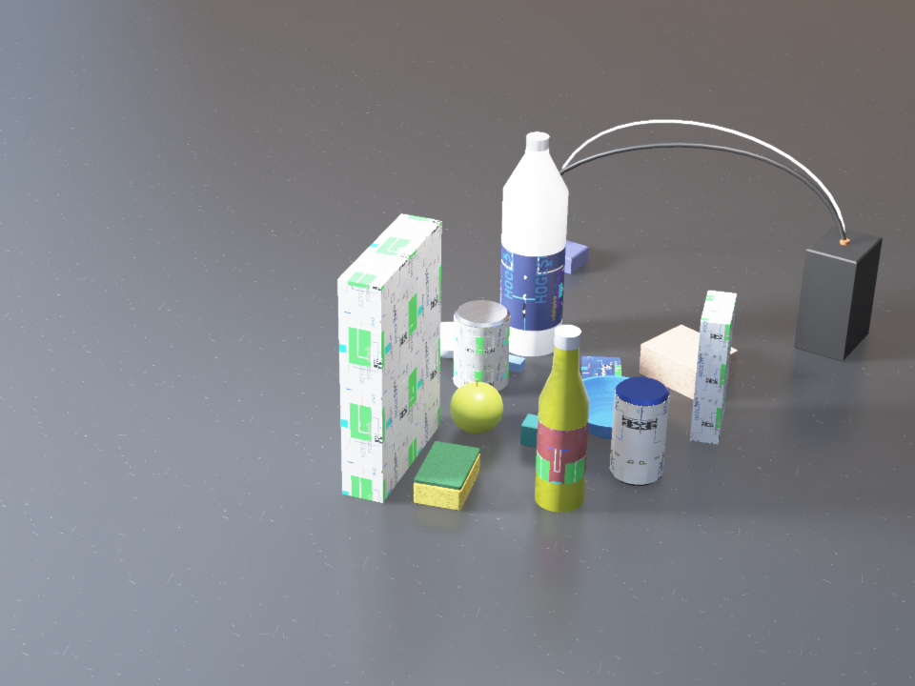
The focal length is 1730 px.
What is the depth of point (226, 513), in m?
2.06
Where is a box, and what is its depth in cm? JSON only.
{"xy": [676, 359], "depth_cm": 230.8}
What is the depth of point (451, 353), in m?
2.37
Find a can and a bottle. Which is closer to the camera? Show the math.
Can: pixel (639, 431), depth ~ 208.0 cm
Bottle: pixel (534, 250), depth ~ 232.6 cm
Depths: 208.0 < 232.6
Answer: can
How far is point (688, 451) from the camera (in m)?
2.19
